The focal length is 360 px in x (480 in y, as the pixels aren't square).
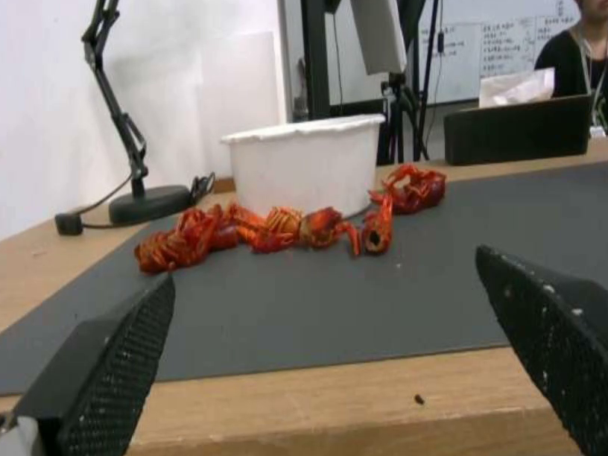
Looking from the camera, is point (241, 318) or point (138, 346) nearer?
point (138, 346)

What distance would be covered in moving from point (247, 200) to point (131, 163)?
11.83 inches

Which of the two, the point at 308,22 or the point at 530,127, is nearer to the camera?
the point at 530,127

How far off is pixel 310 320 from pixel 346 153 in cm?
20.8

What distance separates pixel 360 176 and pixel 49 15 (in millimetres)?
730

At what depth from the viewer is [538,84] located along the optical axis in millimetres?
690

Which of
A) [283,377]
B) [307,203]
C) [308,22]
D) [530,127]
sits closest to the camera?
[283,377]

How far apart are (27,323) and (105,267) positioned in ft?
0.37

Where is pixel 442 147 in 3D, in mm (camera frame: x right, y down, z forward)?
(1014, -442, 2702)

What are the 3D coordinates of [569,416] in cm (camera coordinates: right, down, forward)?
(5.8, 3.1, 8.0)

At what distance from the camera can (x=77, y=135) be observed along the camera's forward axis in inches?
31.15

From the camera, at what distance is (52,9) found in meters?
0.74

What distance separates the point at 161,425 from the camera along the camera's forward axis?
0.18 m

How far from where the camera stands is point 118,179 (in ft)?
2.66

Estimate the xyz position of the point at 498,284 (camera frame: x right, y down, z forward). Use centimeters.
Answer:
(5.7, 1.2, 10.7)

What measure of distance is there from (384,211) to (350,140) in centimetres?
8.1

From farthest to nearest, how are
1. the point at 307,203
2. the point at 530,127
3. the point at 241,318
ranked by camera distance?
the point at 530,127 → the point at 307,203 → the point at 241,318

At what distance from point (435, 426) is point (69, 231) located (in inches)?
23.97

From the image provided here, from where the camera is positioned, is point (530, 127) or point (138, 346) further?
point (530, 127)

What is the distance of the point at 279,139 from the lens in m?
0.41

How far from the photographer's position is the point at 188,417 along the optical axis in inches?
7.10

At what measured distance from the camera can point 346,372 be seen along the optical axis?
200 millimetres

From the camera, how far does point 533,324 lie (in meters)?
0.09
